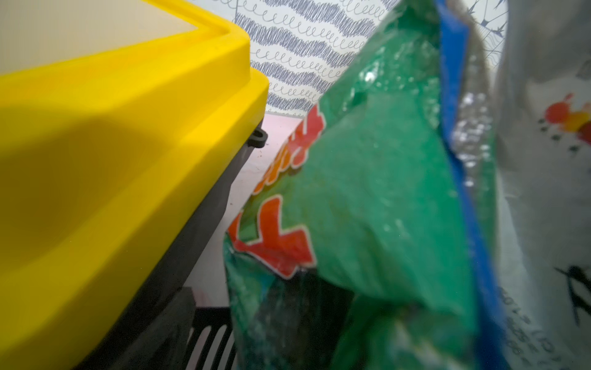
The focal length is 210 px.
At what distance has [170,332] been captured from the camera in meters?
0.079

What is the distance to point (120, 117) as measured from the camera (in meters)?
0.053

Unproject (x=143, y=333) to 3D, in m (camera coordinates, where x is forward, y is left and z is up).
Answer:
(0.066, 0.048, -0.046)

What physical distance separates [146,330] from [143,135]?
0.059 metres

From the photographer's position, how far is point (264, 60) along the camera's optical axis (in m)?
0.392

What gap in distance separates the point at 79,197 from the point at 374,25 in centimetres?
51.0

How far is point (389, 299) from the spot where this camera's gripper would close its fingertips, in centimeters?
4.9

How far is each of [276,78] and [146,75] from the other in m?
0.398

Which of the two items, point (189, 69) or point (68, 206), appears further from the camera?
point (189, 69)

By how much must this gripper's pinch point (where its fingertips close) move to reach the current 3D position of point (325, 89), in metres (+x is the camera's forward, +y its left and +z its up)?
(0.380, -0.077, 0.246)

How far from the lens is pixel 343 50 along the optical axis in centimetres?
42.5

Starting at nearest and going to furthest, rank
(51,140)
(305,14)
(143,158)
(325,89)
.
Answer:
(51,140) → (143,158) → (305,14) → (325,89)

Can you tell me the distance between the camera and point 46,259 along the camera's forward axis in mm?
47

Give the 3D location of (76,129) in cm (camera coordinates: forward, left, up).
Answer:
(4.6, 4.8, 1.0)

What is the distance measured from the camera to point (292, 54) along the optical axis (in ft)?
1.309

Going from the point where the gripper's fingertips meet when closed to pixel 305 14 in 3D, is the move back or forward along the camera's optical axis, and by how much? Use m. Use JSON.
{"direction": "forward", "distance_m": 0.263}

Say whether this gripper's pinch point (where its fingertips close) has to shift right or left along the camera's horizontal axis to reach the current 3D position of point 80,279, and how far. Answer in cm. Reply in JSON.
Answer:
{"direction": "left", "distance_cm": 4.9}

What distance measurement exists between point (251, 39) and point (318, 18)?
125 mm

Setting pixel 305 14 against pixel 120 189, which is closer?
pixel 120 189

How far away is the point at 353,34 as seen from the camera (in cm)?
40.7

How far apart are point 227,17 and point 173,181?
0.361 m

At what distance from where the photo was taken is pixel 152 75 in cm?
6.1

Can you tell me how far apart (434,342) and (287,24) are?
427mm

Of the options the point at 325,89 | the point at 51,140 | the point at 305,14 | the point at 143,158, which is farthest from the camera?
the point at 325,89

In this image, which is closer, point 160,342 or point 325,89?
point 160,342

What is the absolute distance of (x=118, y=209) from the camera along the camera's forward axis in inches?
2.25

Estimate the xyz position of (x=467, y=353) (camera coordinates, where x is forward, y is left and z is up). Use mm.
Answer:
(53, -45, -42)
